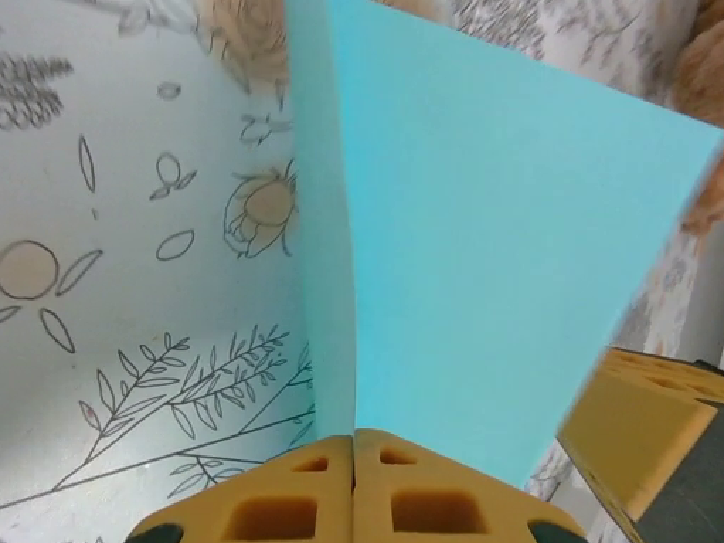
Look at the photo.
Q: Depth to point (20, 150), please. Reply in plain English.
A: Maybe 7.8 cm.
Q: I want the one farther from the camera, point (696, 48) or point (376, 16). Reply in plain English.
A: Probably point (696, 48).
Q: Find the distance between point (33, 190) and the camera. Reply in plain English.
A: 8.1 cm, roughly.
Q: Which is nearest the camera out of point (19, 325) and point (723, 41)? Reply in plain English.
A: Pretty sure it's point (19, 325).
Q: Estimate the real-world distance between point (20, 150) and point (19, 325). Reply in plain English.
A: It comes to 2.6 cm.
Q: I'm wondering how far point (282, 78) is from point (33, 190). Reply in plain English.
A: approx 5.4 cm
